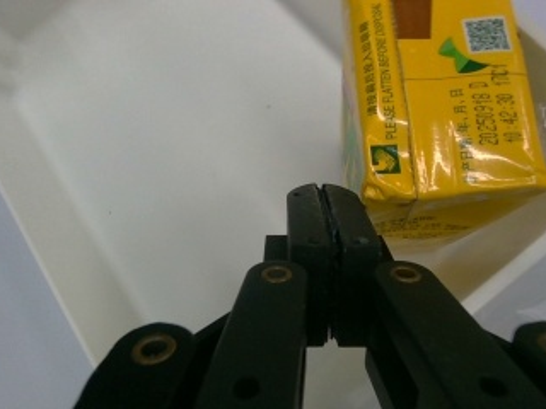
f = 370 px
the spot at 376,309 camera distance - 7.3 cm
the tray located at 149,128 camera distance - 22.3 cm
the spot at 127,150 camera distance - 22.3 cm
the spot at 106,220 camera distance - 21.5 cm
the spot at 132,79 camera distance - 23.4 cm
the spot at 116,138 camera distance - 22.6 cm
